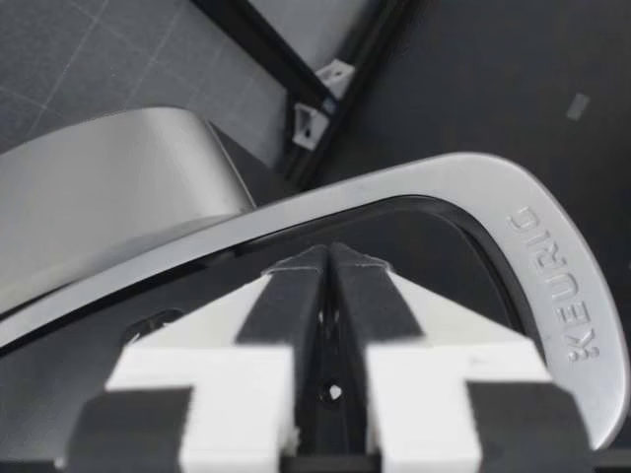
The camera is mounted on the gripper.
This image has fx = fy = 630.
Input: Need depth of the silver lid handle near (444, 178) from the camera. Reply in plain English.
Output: Along the camera's viewing axis, the silver lid handle near (444, 178) is 18.2 centimetres out.
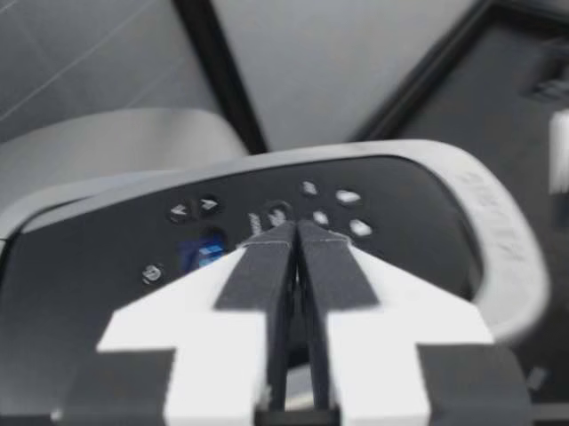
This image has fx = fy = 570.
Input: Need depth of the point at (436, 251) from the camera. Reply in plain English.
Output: Along the camera's viewing axis, the point at (436, 251) is 20.3 centimetres out.
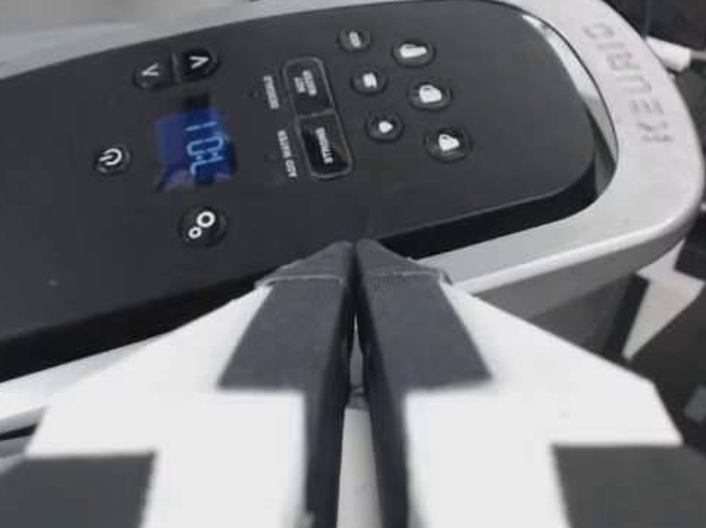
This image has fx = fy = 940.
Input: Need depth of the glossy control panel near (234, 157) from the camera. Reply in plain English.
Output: Along the camera's viewing axis, the glossy control panel near (234, 157) is 21.9 centimetres out.
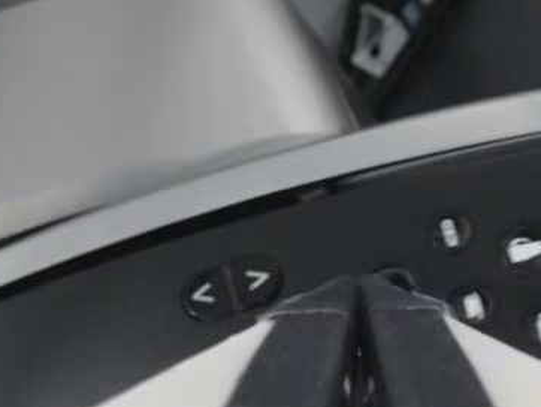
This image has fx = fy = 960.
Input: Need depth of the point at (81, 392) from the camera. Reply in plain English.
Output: Along the camera's viewing axis, the point at (81, 392) is 20.4 centimetres out.
